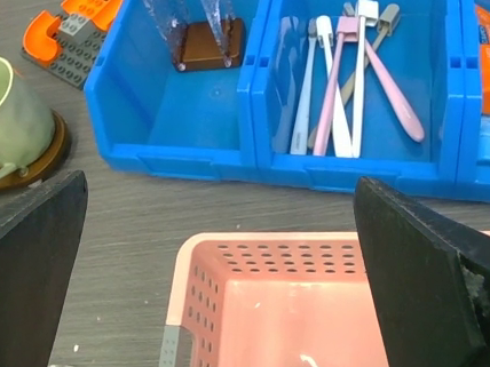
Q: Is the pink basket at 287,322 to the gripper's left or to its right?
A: right
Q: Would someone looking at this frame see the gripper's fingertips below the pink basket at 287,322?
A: no
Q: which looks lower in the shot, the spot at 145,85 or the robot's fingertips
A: the robot's fingertips
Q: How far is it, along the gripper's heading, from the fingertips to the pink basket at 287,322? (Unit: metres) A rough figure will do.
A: around 0.05 metres
